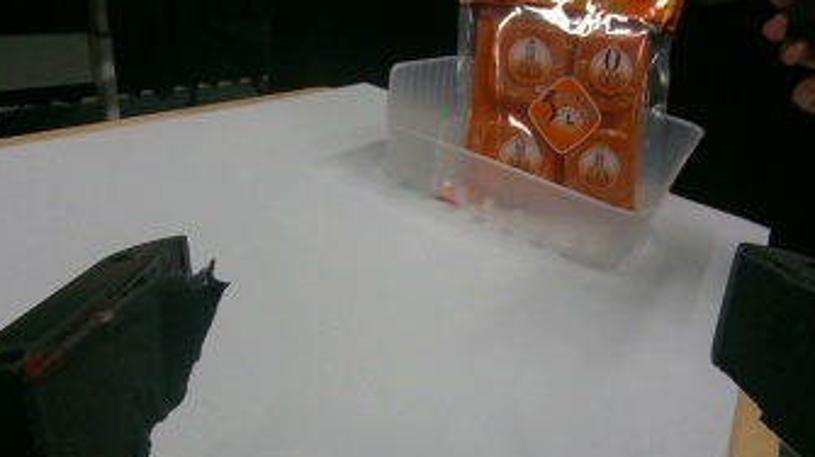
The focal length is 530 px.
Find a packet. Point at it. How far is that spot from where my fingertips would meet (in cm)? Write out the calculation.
Where the fingertips would meet: pixel (451, 276), depth ≈ 11.4 cm
Packet: pixel (568, 10), depth ≈ 39.3 cm
Forward = object depth - fingertip depth = 39.3 - 11.4 = 27.9 cm
Right of the fingertips ≈ 11.1 cm
Down from the fingertips ≈ -18.0 cm
Straight-line distance = √(forward² + right² + down²) = √(27.9² + 11.1² + (-18.0)²) = 35.0 cm
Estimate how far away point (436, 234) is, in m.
0.392
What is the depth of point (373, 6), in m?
1.432
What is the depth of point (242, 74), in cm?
265.5
